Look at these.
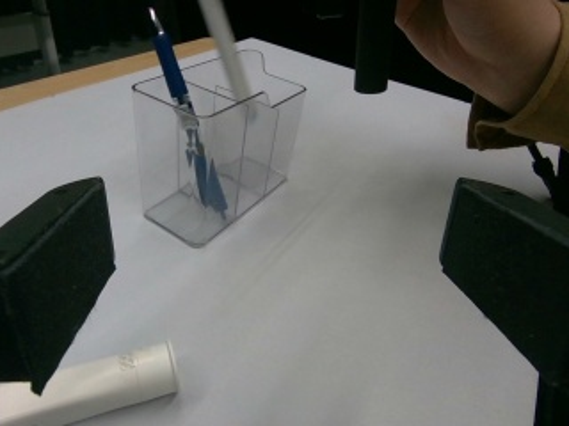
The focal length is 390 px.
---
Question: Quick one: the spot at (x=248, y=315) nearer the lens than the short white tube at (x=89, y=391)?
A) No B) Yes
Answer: A)

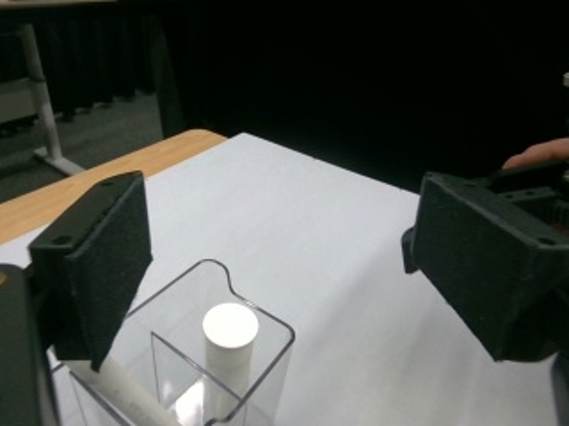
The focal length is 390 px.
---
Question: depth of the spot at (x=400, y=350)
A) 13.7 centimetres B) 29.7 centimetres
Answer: B)

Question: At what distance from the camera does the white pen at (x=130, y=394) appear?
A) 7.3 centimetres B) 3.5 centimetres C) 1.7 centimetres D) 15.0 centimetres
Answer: D)

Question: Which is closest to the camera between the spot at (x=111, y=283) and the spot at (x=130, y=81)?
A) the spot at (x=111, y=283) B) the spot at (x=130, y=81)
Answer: A)

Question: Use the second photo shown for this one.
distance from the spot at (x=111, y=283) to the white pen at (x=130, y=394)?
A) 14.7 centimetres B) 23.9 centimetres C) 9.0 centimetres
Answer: C)

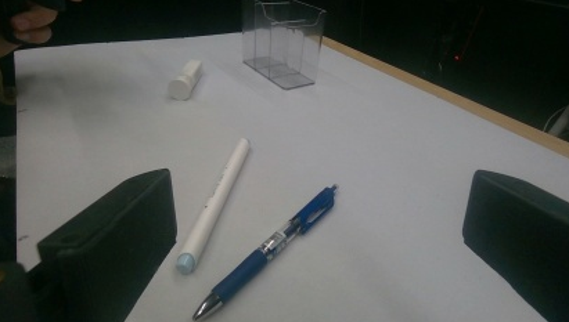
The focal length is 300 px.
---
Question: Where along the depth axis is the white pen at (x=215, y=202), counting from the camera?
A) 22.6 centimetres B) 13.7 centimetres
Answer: A)

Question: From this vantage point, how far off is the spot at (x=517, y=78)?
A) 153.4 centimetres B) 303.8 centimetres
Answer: A)

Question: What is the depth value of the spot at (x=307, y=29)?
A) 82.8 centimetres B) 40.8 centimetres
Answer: B)

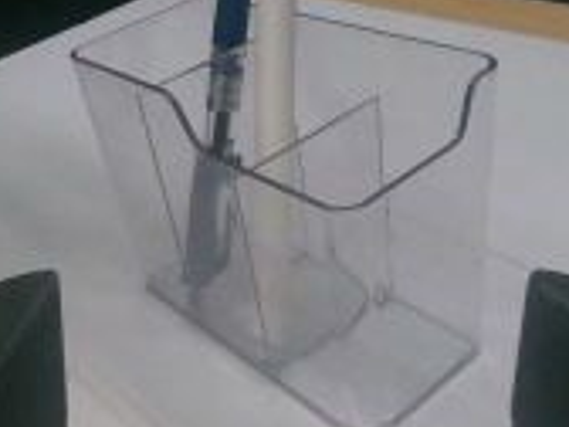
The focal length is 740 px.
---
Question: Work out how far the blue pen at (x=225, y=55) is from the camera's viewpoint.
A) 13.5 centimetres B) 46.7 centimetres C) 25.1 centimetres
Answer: C)

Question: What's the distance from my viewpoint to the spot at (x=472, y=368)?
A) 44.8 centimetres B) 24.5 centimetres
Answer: B)

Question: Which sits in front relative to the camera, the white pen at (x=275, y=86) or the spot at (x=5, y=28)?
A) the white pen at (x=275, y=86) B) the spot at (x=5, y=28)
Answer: A)

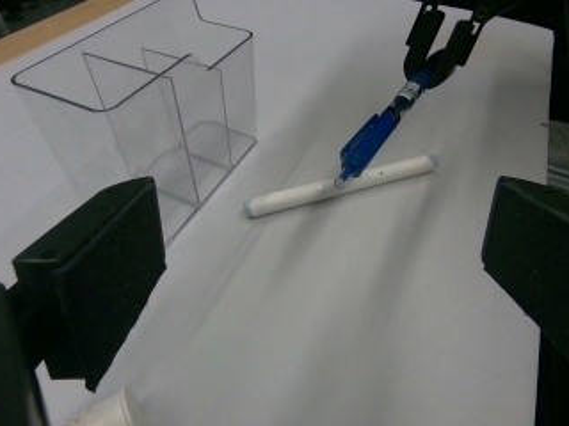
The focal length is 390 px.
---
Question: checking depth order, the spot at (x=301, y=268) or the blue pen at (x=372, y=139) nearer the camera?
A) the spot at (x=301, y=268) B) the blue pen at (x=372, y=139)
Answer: B)

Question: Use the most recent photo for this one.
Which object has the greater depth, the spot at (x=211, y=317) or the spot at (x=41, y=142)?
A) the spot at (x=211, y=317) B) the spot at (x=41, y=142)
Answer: B)

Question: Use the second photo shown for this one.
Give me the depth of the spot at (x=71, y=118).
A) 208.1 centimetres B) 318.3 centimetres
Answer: A)

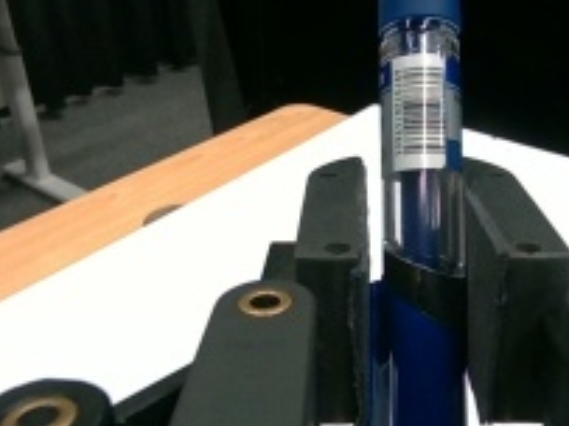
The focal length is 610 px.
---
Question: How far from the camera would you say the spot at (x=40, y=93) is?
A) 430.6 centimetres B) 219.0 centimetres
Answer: B)

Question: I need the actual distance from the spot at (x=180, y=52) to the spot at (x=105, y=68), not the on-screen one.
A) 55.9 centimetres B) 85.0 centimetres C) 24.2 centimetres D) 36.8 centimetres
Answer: D)

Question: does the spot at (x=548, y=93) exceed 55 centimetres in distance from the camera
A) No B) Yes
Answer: B)

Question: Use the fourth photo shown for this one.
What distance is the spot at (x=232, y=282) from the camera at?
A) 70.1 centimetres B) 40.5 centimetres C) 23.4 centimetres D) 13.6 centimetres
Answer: C)

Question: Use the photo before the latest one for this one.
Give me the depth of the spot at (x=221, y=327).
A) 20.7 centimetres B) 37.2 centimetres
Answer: A)

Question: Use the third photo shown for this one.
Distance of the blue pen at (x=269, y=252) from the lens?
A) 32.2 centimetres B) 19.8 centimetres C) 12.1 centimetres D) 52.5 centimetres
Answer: B)

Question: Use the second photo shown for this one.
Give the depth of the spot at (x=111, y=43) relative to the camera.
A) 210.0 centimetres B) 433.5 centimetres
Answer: A)

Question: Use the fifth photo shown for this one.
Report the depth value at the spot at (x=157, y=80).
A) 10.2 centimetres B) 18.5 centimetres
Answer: B)

